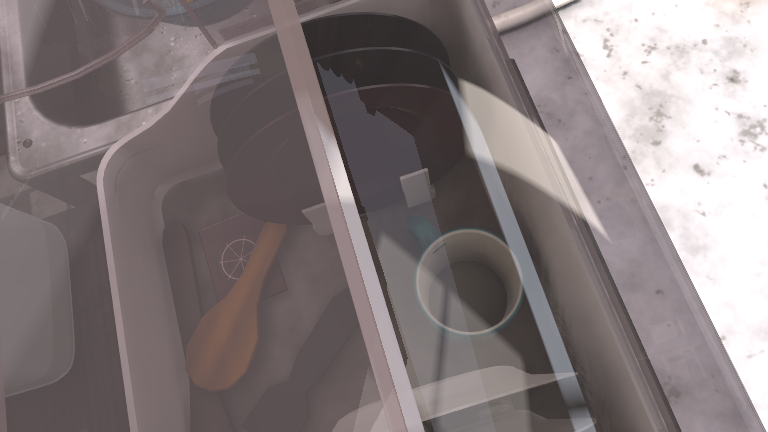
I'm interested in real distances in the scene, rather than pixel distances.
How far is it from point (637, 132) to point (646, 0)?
0.368m

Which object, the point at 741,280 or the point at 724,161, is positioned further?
the point at 724,161

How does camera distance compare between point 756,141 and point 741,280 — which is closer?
point 741,280

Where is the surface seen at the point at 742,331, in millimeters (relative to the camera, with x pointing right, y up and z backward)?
(740, -238, -1130)

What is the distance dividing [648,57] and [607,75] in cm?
10.9

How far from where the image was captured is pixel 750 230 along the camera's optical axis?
1.186 meters

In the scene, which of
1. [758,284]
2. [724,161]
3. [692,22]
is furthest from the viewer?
[692,22]

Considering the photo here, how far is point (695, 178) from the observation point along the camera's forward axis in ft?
4.050

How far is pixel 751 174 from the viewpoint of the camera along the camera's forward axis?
1.220 meters

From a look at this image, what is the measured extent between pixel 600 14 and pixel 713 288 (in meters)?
0.718

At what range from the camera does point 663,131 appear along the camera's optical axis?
4.187ft

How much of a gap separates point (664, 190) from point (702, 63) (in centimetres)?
34.3

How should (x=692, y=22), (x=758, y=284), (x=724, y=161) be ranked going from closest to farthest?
(x=758, y=284)
(x=724, y=161)
(x=692, y=22)

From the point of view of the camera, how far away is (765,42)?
4.287 feet

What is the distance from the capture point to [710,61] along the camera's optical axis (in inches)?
51.62

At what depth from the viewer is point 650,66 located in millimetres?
1328

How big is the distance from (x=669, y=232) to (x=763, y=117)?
35.8cm

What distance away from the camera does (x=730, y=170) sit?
1.229m

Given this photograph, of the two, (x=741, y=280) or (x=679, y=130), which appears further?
(x=679, y=130)

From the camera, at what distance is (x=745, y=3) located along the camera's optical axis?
4.406ft

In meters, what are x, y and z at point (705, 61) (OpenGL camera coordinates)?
(0.771, 0.370, -1.313)

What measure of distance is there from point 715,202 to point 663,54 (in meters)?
0.386

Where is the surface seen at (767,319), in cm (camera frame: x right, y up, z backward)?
(79.1, -21.4, -113.0)
